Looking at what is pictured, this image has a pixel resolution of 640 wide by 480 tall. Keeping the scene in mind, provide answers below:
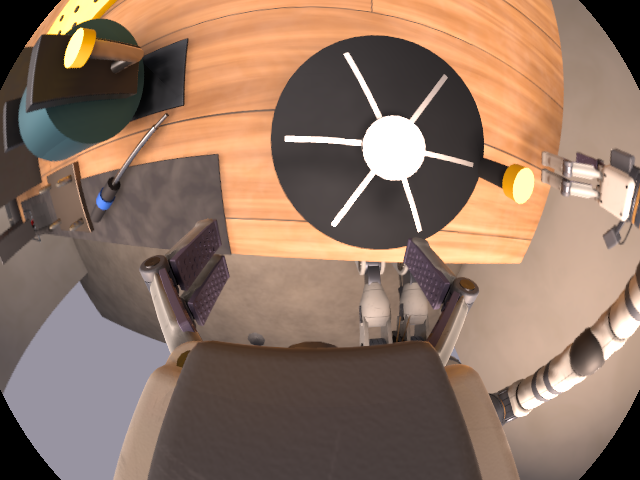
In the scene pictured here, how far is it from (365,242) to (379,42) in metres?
0.165

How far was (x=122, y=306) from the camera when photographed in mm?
1693

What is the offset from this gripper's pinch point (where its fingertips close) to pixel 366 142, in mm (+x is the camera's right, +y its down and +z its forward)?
(36, -74, 1)

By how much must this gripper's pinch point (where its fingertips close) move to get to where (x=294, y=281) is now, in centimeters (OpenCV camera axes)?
(-16.1, 26.1, 121.6)

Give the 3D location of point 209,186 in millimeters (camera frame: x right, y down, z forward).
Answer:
(-145, -70, 248)

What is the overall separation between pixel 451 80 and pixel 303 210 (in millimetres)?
164

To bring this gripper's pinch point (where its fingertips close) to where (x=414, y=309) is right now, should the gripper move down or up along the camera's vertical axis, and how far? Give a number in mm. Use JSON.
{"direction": "down", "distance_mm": 232}

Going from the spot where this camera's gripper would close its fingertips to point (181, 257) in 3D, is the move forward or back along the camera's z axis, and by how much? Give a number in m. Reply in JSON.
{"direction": "back", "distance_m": 0.049}

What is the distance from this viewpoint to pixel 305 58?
6.90 inches

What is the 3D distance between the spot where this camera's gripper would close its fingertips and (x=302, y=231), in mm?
155

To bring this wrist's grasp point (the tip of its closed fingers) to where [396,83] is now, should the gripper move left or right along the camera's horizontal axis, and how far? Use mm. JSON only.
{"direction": "right", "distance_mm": 58}

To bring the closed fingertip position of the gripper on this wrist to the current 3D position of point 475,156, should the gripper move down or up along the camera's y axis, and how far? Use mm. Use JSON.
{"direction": "up", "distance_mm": 78}

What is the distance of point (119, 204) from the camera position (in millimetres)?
256

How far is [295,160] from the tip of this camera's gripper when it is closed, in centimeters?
6.9

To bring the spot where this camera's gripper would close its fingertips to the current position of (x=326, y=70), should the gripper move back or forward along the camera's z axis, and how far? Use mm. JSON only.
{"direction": "back", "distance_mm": 18}

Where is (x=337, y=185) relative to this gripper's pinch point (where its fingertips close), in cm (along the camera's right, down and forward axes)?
(1.7, -4.8, 2.6)

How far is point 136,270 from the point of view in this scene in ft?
4.502

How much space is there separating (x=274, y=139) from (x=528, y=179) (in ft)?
0.631

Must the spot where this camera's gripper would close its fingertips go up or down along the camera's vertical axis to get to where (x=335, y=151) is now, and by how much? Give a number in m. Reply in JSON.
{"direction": "up", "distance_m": 0.071}

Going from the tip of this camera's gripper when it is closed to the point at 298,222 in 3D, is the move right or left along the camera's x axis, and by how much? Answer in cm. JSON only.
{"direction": "left", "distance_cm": 2.5}
